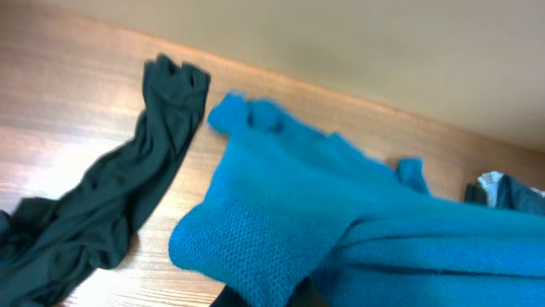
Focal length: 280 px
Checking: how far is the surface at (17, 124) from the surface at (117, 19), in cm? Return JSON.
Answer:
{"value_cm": 28.1}
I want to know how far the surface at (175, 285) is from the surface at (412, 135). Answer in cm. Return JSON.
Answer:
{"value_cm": 67.4}
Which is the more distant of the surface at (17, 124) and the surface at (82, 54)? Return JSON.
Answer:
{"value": "surface at (82, 54)"}
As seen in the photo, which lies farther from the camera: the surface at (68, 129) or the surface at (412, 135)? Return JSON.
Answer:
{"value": "surface at (412, 135)"}
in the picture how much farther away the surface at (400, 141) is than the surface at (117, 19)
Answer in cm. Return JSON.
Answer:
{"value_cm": 15.0}
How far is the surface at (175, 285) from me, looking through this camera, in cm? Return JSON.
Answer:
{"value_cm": 47.4}
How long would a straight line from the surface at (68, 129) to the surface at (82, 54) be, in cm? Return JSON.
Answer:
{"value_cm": 16.9}
